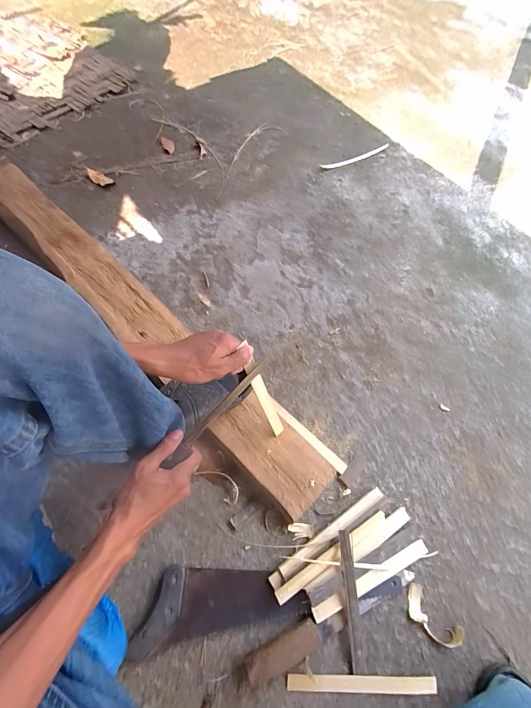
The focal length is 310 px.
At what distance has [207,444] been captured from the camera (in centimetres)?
60.5

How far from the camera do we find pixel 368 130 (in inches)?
42.20

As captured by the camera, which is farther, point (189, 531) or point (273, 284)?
point (273, 284)

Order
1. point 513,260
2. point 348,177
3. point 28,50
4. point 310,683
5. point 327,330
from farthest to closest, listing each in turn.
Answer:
point 28,50, point 348,177, point 513,260, point 327,330, point 310,683

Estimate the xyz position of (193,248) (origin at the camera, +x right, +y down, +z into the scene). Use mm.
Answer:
(-195, -287, 831)

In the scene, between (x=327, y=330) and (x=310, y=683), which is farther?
(x=327, y=330)

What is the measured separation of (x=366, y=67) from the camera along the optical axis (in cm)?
123.9

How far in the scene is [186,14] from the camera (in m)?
1.36

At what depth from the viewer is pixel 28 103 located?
3.338ft

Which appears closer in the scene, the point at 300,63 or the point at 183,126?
the point at 183,126

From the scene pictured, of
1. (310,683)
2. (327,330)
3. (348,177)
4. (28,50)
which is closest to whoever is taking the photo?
(310,683)

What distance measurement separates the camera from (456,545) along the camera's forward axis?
21.64 inches

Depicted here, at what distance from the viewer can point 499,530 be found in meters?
0.56

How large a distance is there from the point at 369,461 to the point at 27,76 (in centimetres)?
164.1

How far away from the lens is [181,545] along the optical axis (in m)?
0.53

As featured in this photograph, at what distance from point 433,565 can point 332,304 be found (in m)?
0.57

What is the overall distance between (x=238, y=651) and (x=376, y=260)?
87.3 centimetres

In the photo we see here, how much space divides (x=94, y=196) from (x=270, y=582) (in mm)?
1037

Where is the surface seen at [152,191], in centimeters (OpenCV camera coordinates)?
(-33.6, -48.4, 91.2)

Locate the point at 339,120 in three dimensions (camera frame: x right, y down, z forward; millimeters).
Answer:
(263, -832, 1093)

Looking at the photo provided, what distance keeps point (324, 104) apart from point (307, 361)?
41.86 inches

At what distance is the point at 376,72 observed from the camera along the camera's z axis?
1.23m

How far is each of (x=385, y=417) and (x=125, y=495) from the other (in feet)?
1.68
